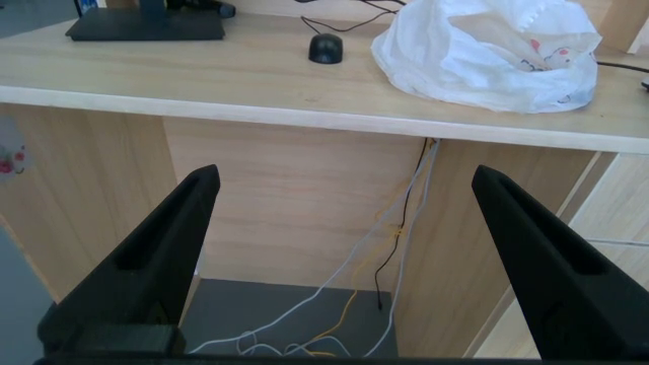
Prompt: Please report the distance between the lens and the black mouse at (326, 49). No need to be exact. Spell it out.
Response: Five hundred two millimetres

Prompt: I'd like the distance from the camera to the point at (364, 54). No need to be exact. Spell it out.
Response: Five hundred forty-six millimetres

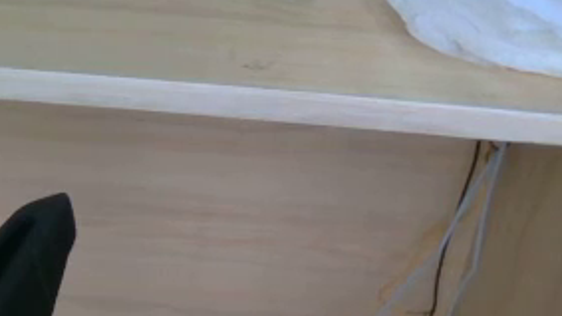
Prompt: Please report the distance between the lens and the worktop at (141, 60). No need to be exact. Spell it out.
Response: Three hundred sixty-five millimetres

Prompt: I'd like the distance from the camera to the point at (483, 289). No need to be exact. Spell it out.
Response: Nine hundred fifty-seven millimetres

